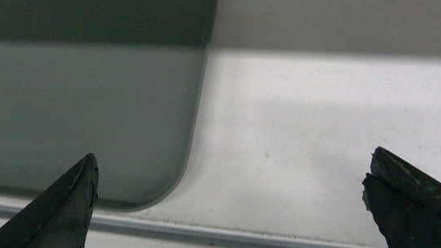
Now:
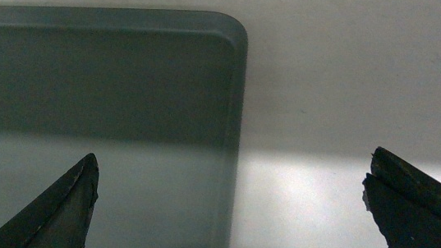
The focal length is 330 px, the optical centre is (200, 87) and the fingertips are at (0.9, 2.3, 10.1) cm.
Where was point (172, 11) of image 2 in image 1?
out of view
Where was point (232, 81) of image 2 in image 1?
[208, 2]
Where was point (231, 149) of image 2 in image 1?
[204, 47]
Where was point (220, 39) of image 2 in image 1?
out of view
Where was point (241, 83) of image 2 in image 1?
[216, 2]
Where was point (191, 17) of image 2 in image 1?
out of view
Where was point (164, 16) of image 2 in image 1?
out of view
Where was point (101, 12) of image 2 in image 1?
out of view
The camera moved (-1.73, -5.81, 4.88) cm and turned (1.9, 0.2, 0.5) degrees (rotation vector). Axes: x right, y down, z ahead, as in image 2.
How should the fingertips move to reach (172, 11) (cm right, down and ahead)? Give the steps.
Match in image 1: out of view, so can't triangulate
Depth by eye ≈ 26.6 cm
Right of the camera = (x - centre x) * depth / focal length = (172 - 200) * 26.6 / 330 = -2.3 cm
Down from the camera = (y - centre y) * depth / focal length = (11 - 87) * 26.6 / 330 = -6.1 cm
From the fingertips = (right, down, depth) - fingertips = (-2.3, -6.1, 26.6) - (0.9, 2.3, 10.1) = (-3.2, -8.4, 16.5) cm
Between the fingers? no
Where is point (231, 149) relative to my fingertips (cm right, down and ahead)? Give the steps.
Match in image 1: (204, 47)
Lens distortion: small
Without the rotation = (204, 47) rotated by (-1.9, -0.2, -0.5) degrees = (203, 58)
Parallax in y = 58 - 149 = -91 px
Pixels from centre = 58 - 87 = -29 px
Depth = (focal length * move down - pixels from centre * move ahead) / parallax = (330 * (-5.81) - (-29) * 4.88) / (-91) = (-1917.3 - (-141.52)) / (-91) = -1775.78 / (-91) = 19.5 cm
Right of the camera = (x - centre x) * depth / focal length = (231 - 200) * 19.5 / 330 = 1.8 cm
Down from the camera = (y - centre y) * depth / focal length = (149 - 87) * 19.5 / 330 = 3.7 cm
From the fingertips = (right, down, depth) - fingertips = (1.8, 3.7, 19.5) - (0.9, 2.3, 10.1) = (0.9, 1.4, 9.4) cm
Between the fingers? no
